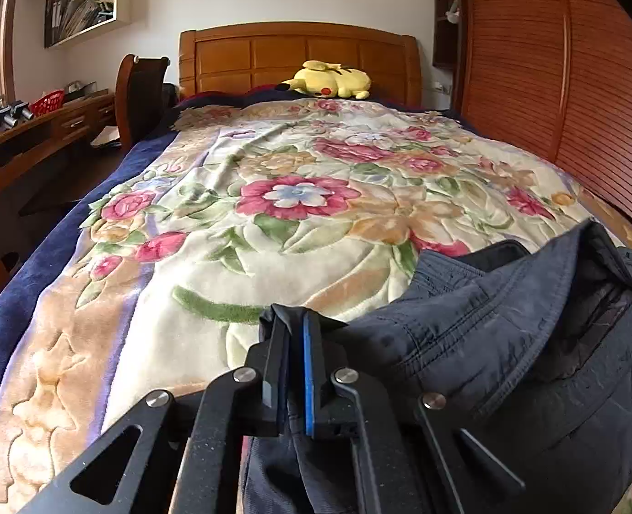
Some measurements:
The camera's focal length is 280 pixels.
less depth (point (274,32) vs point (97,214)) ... Point (97,214)
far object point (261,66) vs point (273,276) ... Point (261,66)
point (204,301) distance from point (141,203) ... 12.1 inches
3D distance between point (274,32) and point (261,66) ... 9.0 inches
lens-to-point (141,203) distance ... 17.3 inches
